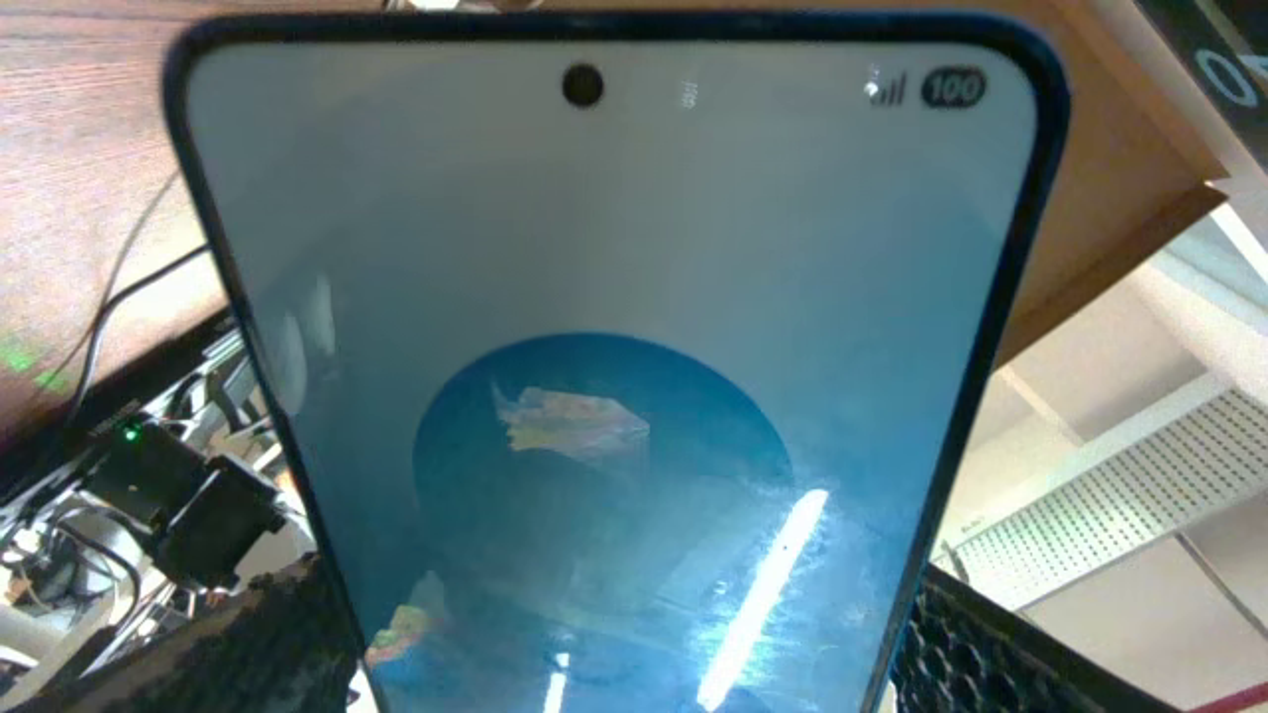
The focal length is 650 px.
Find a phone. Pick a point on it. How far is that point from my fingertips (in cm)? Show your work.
Where the fingertips would meet: at (628, 585), depth ≈ 9.5 cm
Phone: at (623, 244), depth ≈ 6.5 cm
Forward = object depth - fingertip depth = 6.5 - 9.5 = -3.0 cm
Right of the fingertips ≈ 0.0 cm
Down from the fingertips ≈ -4.5 cm
Distance = √(forward² + right² + down²) = √((-3.0)² + 0.0² + (-4.5)²) = 5.4 cm
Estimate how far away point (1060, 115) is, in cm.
5.8
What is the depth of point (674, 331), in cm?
7.0
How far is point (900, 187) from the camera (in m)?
0.061
